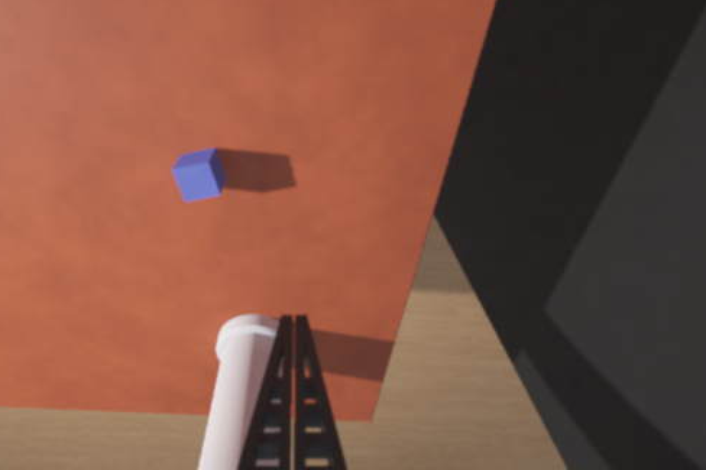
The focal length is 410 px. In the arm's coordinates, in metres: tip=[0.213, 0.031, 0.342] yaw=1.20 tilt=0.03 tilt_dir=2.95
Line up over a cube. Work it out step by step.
Cube: at (200, 174)
Spot straight below the gripper: (298, 109)
Error right in the picture ~ -0.084 m
Error up in the picture ~ -0.049 m
Picture right, in the arm's axes = (cos(yaw), sin(yaw)) = (cos(1.20), sin(1.20)) = (0.362, 0.932)
Picture up, in the arm's axes = (-sin(yaw), cos(yaw)) = (-0.932, 0.362)
Move = error right * picture right + error up * picture up = -0.084 * (0.362, 0.932) + (-0.049) * (-0.932, 0.362) = (0.015, -0.096) m
Target = tip + move = (0.213, 0.031) + (0.015, -0.096) = (0.228, -0.065) m
Length of the move = sqrt(0.015**2 + (-0.096)**2) = 0.097 m
Lined up before the move (within 0.02 m)? 0.097 >= 0.02, so no
